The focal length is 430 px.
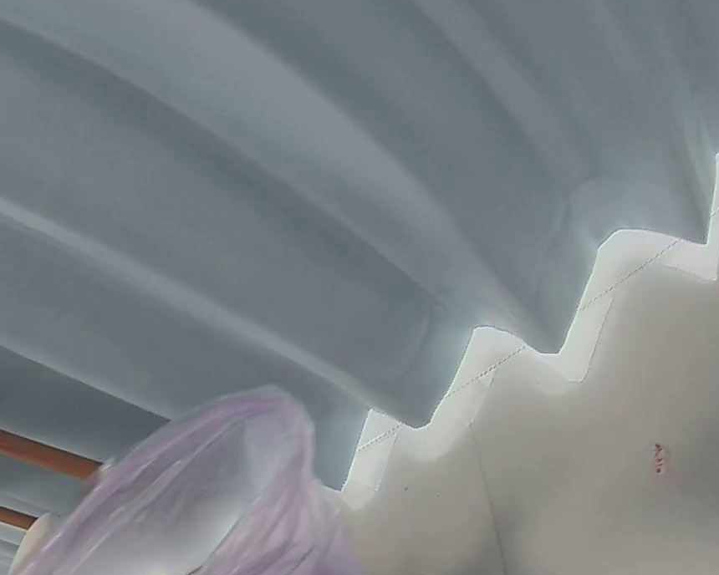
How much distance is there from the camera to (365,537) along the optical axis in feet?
1.85

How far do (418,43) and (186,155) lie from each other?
0.23 m

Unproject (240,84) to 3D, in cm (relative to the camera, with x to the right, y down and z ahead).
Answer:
(-9.1, -17.2, 35.2)

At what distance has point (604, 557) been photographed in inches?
13.75

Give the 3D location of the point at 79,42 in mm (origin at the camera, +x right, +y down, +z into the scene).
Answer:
(-229, -236, 328)

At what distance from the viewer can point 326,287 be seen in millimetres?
481

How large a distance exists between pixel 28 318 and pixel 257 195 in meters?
0.29

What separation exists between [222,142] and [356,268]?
194 mm

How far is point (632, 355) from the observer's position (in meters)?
0.47

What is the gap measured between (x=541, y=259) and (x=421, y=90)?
21.8 centimetres

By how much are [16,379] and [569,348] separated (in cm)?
75.7

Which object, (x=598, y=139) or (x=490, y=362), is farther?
(x=490, y=362)

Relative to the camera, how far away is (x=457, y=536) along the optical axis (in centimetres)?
47.2

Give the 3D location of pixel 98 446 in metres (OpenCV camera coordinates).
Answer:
(-0.408, 0.234, 0.564)

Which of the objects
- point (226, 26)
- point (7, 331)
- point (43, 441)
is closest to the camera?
point (226, 26)

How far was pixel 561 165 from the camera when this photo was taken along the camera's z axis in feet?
1.55

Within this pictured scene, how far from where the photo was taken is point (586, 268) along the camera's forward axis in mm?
534

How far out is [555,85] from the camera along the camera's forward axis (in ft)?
1.26

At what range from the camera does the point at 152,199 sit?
382mm

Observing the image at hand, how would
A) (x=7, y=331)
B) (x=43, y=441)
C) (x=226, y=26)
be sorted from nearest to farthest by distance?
(x=226, y=26) → (x=7, y=331) → (x=43, y=441)

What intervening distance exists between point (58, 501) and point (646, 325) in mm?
947

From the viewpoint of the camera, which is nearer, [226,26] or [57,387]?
[226,26]

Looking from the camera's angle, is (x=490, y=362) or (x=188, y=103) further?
(x=490, y=362)
